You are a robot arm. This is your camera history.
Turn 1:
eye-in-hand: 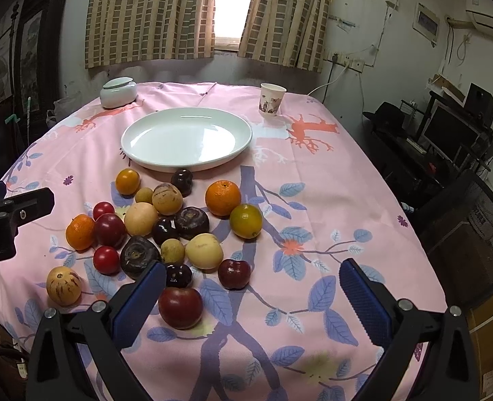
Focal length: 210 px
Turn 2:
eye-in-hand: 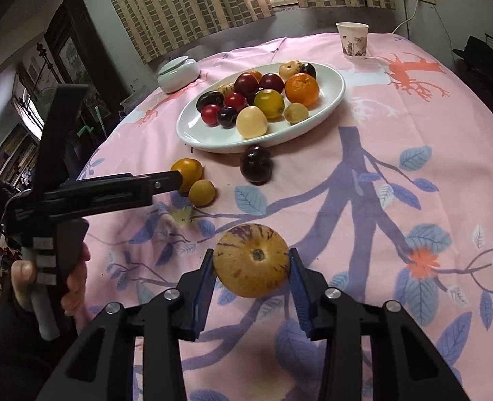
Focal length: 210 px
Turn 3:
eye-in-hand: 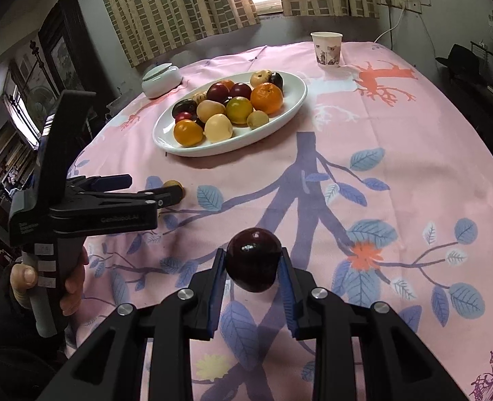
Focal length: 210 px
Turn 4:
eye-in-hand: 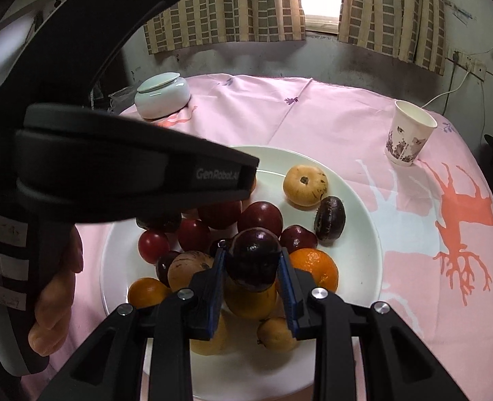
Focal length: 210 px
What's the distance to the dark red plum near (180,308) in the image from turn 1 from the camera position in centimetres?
The camera is 14.9 cm from the dark red plum near (180,308) in the image from turn 1.
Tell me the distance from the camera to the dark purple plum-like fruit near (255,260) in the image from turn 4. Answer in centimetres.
Approximately 10.4 cm.
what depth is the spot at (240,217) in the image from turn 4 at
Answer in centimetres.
Somewhere near 17.9 cm.
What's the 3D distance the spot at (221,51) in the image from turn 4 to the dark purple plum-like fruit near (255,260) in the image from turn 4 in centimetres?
It's about 115.8 cm.
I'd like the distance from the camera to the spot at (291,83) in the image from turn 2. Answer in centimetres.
I'd say 23.4 cm.
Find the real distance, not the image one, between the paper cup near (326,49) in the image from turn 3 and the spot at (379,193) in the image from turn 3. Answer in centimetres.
Just about 36.7 cm.
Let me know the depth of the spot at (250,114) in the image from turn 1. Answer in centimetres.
About 53.8 cm.
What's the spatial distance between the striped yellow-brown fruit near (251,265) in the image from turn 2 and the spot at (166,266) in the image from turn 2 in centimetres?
Somewhere around 11.9 cm.
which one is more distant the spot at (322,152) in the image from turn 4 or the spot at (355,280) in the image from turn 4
The spot at (322,152) in the image from turn 4 is deeper.
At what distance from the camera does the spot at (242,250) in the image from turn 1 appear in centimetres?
Looks like 23.5 cm.
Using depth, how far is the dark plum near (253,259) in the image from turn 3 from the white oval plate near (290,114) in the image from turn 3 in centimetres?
I'd say 18.8 cm.
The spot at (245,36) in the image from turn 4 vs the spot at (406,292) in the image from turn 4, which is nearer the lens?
The spot at (406,292) in the image from turn 4 is nearer the lens.
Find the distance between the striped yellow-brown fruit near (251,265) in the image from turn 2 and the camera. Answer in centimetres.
The camera is 9.8 cm from the striped yellow-brown fruit near (251,265) in the image from turn 2.
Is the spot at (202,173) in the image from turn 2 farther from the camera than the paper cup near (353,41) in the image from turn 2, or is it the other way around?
The paper cup near (353,41) in the image from turn 2, by depth.
